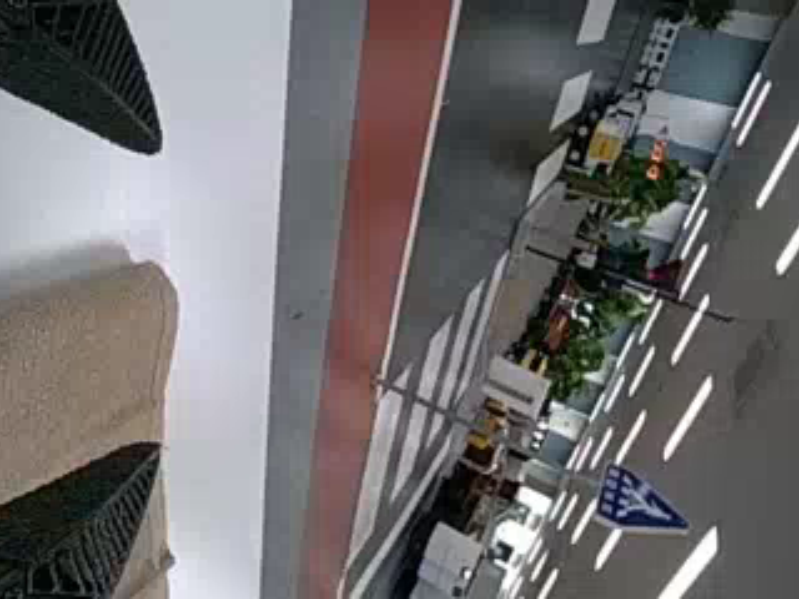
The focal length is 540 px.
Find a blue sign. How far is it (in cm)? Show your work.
Location: (635, 510)
Edges: (599, 493), (677, 512)
Apparent size = sqrt((677 - 599)^2 + (512 - 493)^2) = 80 px
Actual size ≈ 43.3 cm
Distance from the camera = focal length * actual size / apparent size = 540 * 43.3 / 80 = 292.3 cm
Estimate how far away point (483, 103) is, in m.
3.654
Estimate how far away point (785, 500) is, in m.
3.568
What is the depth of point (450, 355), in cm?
580.3
